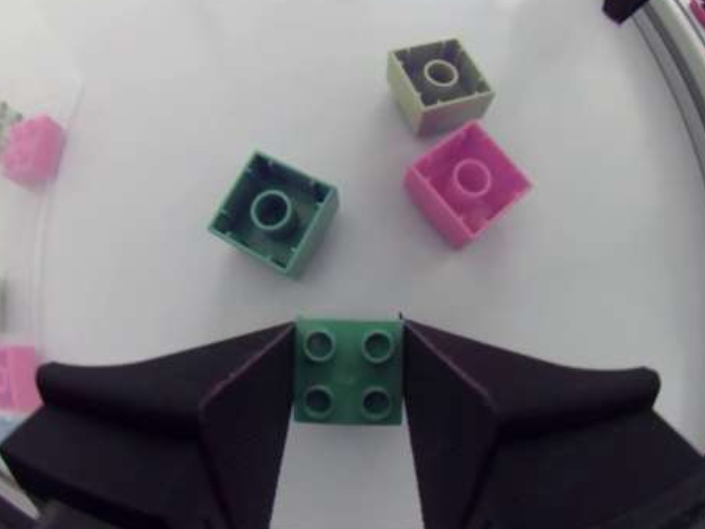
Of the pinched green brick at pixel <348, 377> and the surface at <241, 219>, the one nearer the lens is the pinched green brick at pixel <348, 377>.
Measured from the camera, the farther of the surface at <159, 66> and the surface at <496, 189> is the surface at <159, 66>.
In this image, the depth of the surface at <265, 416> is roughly 6.9 centimeters.
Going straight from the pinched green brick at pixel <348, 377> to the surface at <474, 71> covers 11.7 centimeters.
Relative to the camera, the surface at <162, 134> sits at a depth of 13.9 centimeters.
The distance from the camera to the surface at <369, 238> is 12.8 centimeters.
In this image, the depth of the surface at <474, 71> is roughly 11.7 centimeters.
